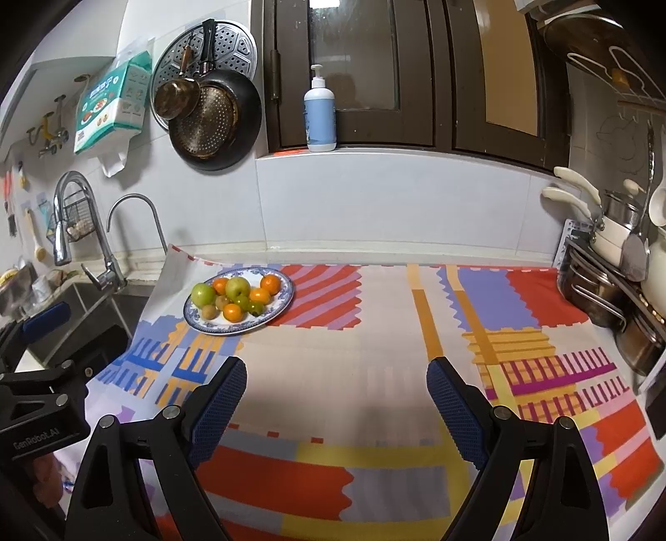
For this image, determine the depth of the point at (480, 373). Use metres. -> 0.301 metres
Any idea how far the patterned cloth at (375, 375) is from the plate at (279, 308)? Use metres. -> 0.199 metres
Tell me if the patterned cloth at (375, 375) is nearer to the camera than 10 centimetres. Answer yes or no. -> no
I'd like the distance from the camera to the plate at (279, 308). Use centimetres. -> 42.7 centimetres
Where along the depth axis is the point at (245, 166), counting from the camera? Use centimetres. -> 46.6 centimetres
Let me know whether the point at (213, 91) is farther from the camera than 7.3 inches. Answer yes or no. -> yes
